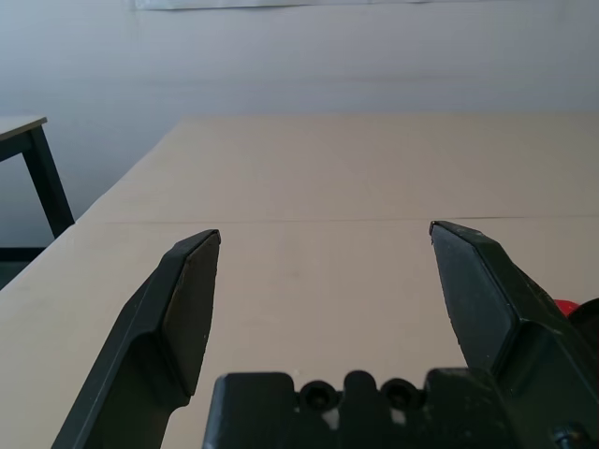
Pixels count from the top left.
The depth at the surface at x=450, y=237 is 11 cm.
From the surface at x=197, y=248 to the surface at x=248, y=391 it is 5 cm.
Along the camera's viewing axis, the surface at x=95, y=391 is 7 cm out.
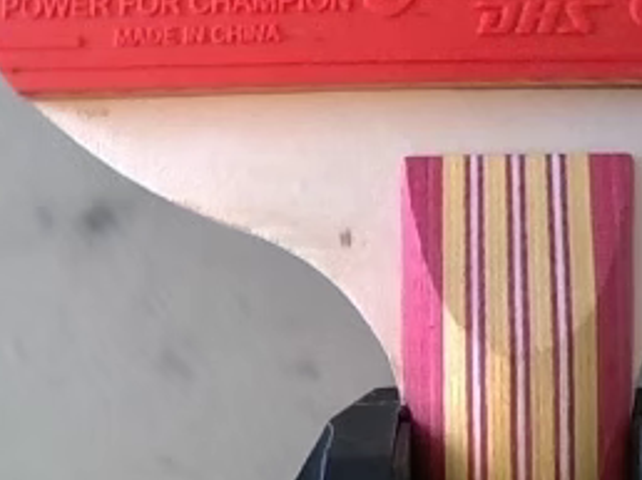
The depth at the surface at x=55, y=75 is 12 cm.
From the surface at x=546, y=254 to the surface at x=608, y=329 it is 1 cm.
Along the camera's viewing axis, the surface at x=546, y=254 is 11 cm out.
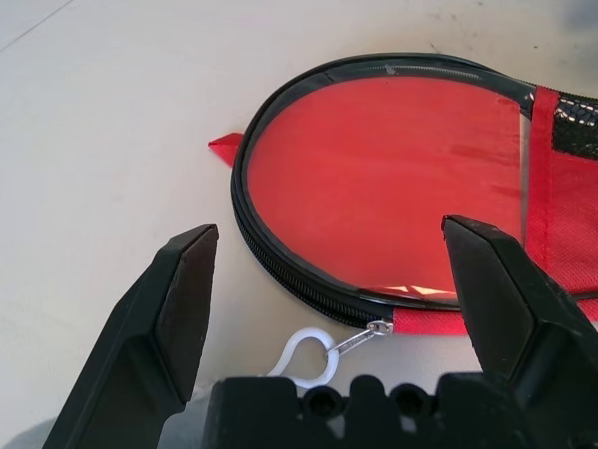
The depth at the surface at x=109, y=411 is 7 cm.
From the surface at x=476, y=136 to the surface at x=570, y=48 it is 14 cm.
Along the camera's viewing axis, the surface at x=476, y=136 is 23 cm out.
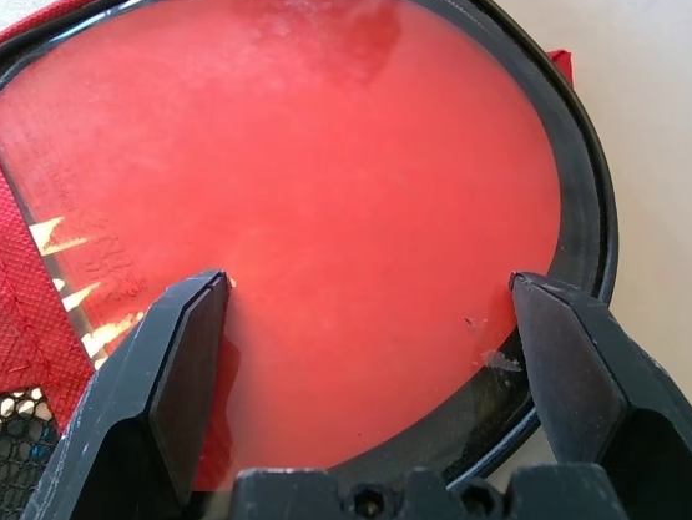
The depth at the surface at x=409, y=54 is 16 cm.
From the surface at x=153, y=24 to the surface at x=177, y=193 it is 6 cm.
Along the camera's viewing axis, the surface at x=153, y=24 is 15 cm out.
